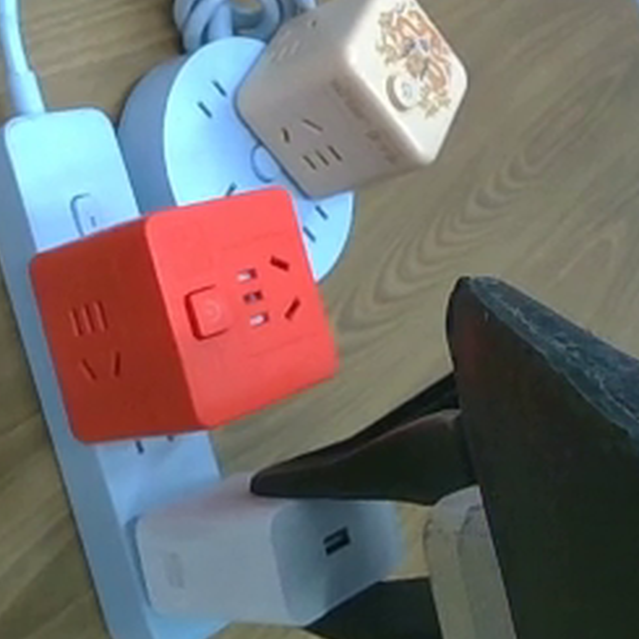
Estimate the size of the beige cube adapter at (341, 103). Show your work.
True size ≈ 7.7 cm
Opposite edges: (270, 151), (442, 36)
Size in the image = √((442 − 270)² + (151 − 36)²) = 207 px
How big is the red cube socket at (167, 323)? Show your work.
True size ≈ 7.9 cm
Opposite edges: (53, 354), (313, 285)
Size in the image = √((313 − 53)² + (354 − 285)²) = 269 px
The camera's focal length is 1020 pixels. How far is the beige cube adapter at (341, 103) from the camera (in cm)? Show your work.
Distance from the camera = focal length × true size ÷ size in the image = 1020 × 7.7 ÷ 207 = 37.9 cm
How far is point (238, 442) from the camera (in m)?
0.382
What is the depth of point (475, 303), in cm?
13.7
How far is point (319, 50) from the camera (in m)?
0.357
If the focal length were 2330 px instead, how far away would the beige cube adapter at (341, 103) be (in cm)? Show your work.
Distance from the camera = focal length × true size ÷ size in the image = 2330 × 7.7 ÷ 207 = 86.7 cm
